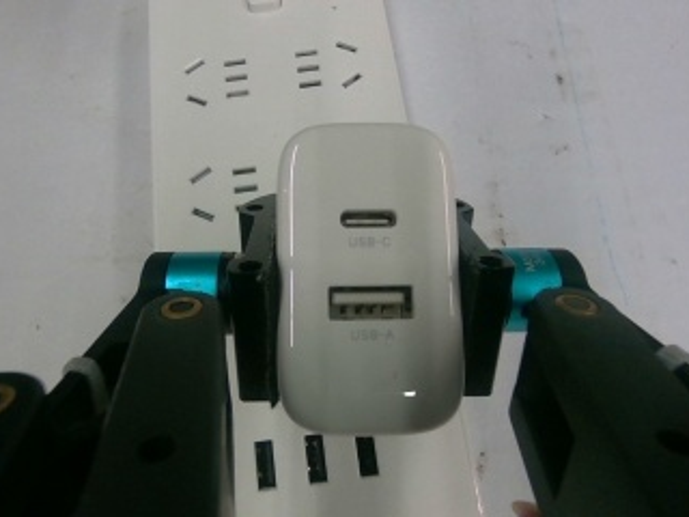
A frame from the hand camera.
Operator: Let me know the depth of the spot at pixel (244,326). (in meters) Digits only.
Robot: 0.086
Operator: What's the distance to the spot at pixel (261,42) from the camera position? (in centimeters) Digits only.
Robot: 16.3
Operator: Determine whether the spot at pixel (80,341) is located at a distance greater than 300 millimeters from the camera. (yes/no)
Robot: No
